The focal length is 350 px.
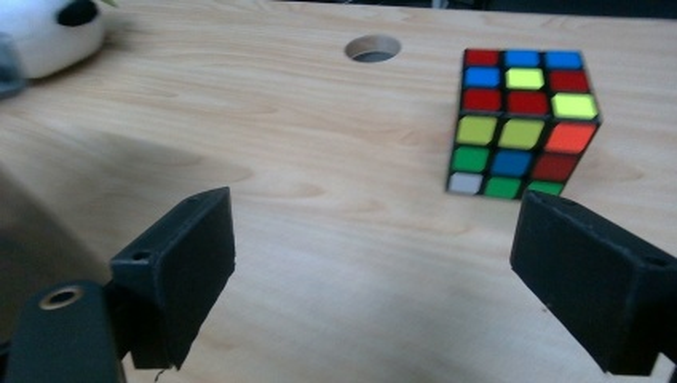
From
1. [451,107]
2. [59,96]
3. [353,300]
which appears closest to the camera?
[353,300]

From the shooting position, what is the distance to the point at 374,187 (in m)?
0.202

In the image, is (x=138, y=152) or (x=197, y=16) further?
(x=197, y=16)

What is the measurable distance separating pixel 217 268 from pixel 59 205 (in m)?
0.203

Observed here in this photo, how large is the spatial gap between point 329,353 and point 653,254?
4.65 inches

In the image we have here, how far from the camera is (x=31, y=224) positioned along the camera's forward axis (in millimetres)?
216

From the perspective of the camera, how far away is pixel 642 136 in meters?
0.203

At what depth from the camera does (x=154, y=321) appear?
0.213 feet

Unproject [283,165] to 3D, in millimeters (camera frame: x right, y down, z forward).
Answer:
(-35, -17, 223)

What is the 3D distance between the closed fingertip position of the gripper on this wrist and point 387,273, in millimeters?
66

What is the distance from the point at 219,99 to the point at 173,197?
10.2 cm

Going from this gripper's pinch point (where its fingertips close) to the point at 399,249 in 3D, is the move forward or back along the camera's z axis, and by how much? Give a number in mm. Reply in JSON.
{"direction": "forward", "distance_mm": 62}

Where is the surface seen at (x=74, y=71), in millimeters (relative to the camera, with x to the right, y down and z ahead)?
(-265, -121, 347)

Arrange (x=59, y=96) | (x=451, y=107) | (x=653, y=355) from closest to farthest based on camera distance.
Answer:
(x=653, y=355)
(x=451, y=107)
(x=59, y=96)

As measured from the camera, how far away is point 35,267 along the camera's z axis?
19.4 cm

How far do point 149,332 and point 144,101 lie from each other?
282 mm

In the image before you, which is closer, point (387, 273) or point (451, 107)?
point (387, 273)

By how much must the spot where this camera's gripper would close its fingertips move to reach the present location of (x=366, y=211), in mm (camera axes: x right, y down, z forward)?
(7, 5, 80)

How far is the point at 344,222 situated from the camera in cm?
18.9

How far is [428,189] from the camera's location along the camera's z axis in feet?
0.646

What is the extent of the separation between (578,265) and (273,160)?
18.3 cm

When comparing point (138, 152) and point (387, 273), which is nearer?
point (387, 273)

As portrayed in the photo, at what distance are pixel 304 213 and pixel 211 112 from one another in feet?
0.431

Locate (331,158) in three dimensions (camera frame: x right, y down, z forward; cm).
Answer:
(-0.4, -2.1, 22.2)

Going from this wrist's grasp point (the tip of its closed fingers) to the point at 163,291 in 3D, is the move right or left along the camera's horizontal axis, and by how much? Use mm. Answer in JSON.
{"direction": "left", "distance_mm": 41}

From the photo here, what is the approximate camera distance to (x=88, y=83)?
0.326m

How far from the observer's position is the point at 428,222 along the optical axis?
18.3 centimetres
